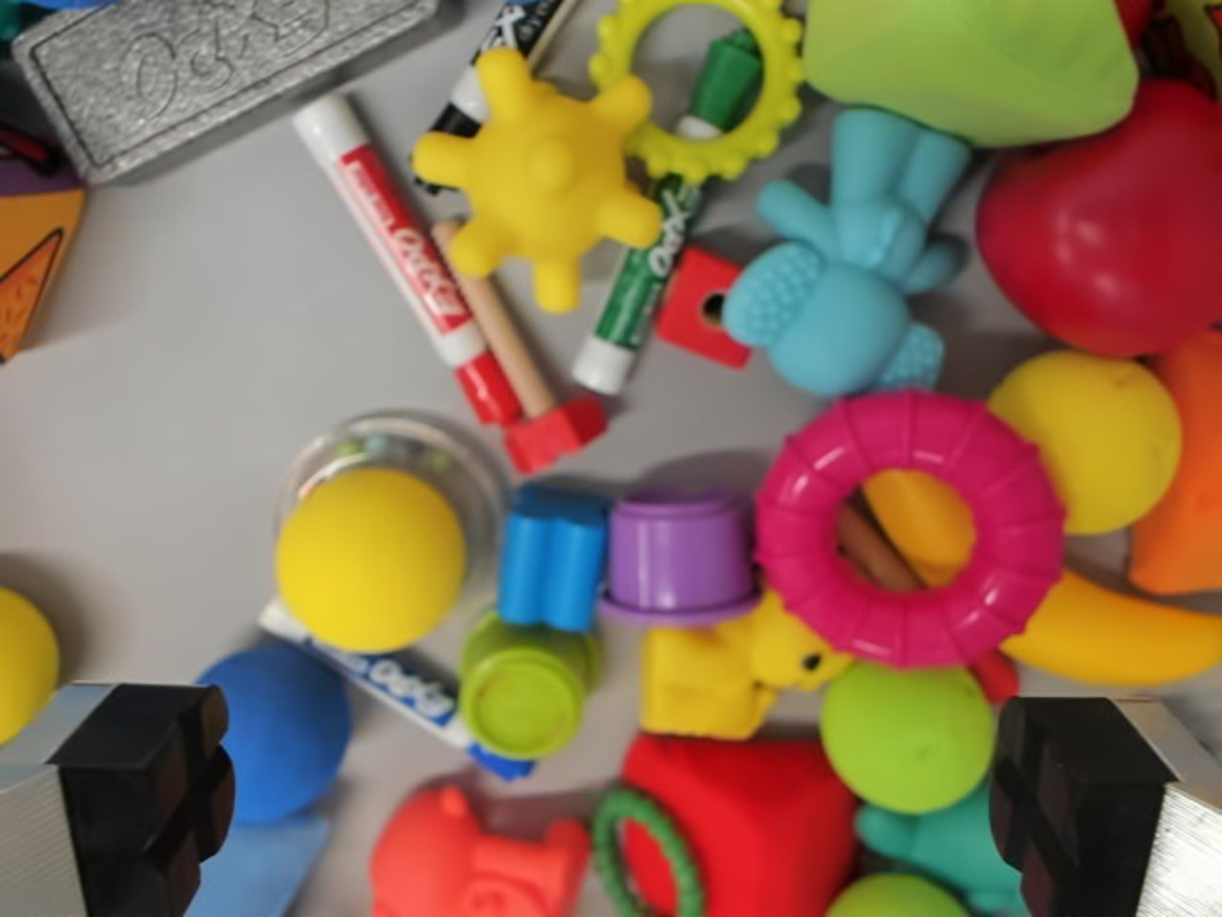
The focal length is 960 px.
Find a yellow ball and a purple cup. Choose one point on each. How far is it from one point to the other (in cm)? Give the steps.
Yellow ball: at (371, 553), depth: about 31.2 cm
Purple cup: at (680, 572), depth: about 32.2 cm
Gap across the image: about 10.1 cm
Depth gap = 32.2 - 31.2 = 1.0 cm
Distance = sqrt(gap across the image^2 + depth gap^2) = sqrt(10.1^2 + 1.0^2) = 10.1 cm
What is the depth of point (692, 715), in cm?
35.8
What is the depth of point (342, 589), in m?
0.31
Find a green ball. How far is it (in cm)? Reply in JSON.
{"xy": [905, 734], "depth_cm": 33.8}
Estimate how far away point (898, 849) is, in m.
0.38
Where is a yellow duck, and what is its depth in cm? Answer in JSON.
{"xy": [711, 679], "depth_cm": 34.9}
